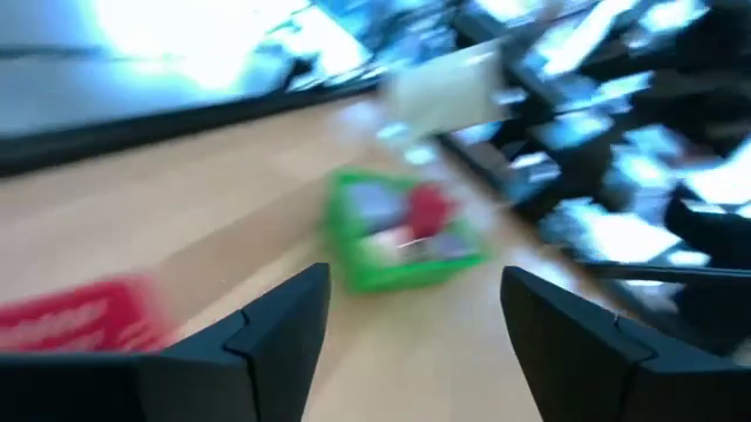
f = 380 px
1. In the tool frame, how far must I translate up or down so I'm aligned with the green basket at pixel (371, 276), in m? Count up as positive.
-0.10
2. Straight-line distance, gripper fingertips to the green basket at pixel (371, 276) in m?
0.21
